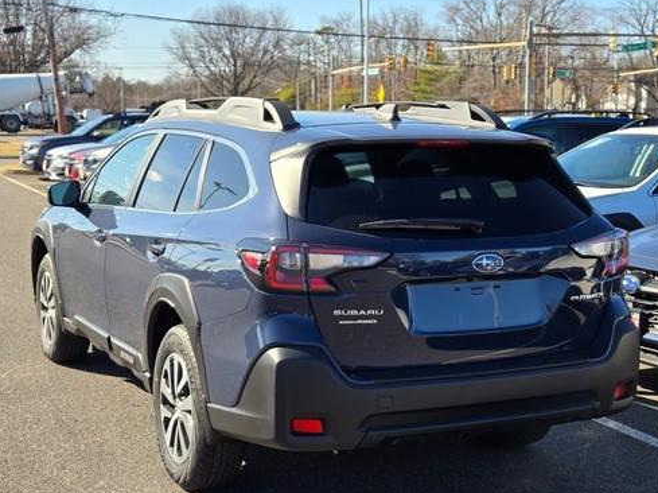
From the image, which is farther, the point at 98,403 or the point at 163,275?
the point at 98,403

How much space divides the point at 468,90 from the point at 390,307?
78562 millimetres

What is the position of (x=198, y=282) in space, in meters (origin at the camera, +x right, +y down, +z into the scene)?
(-0.56, 0.15, 3.74)

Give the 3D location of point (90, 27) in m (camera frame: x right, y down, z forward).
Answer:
(-20.52, -18.85, 76.30)

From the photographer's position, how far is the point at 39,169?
24972mm

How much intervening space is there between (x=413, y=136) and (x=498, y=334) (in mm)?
906

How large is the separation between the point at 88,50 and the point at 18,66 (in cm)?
616

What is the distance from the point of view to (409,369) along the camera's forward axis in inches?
133

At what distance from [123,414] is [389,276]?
249 cm

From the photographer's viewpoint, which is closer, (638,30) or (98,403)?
(98,403)

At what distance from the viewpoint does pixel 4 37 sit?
253ft

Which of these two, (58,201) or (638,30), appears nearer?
(58,201)

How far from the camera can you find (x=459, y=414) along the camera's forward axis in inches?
134

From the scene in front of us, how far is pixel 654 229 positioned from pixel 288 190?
3664 millimetres

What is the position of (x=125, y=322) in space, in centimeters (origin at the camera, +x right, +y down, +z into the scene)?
(-108, 40, 467)

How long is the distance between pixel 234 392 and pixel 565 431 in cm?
227

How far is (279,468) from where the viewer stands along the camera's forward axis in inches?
172

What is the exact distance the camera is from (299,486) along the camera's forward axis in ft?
13.6

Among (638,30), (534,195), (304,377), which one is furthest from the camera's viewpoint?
(638,30)

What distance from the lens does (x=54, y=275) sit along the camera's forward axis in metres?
6.02

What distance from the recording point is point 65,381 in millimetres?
5814

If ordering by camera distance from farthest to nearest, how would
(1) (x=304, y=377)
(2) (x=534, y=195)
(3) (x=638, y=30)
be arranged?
(3) (x=638, y=30), (2) (x=534, y=195), (1) (x=304, y=377)

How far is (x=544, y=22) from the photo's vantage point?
74.0m
